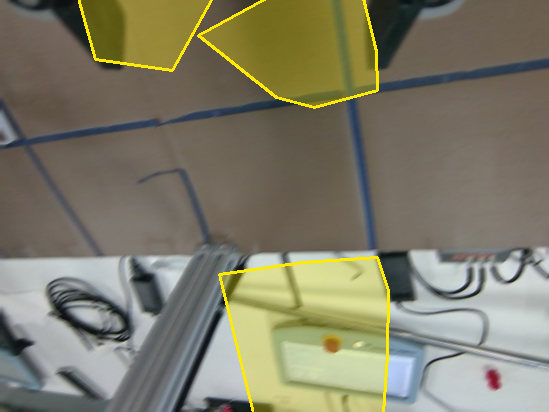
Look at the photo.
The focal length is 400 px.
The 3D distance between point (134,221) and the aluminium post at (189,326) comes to 183 mm.
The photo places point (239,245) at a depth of 558 mm.
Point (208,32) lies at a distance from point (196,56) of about 31 mm.
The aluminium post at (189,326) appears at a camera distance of 482 mm.
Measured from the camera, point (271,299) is 604 mm away.
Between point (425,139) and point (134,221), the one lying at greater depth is point (134,221).
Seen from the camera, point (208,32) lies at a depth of 449 mm.
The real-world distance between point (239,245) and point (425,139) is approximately 276 mm.
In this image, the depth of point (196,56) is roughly 462 mm.
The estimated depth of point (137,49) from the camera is 470 mm.
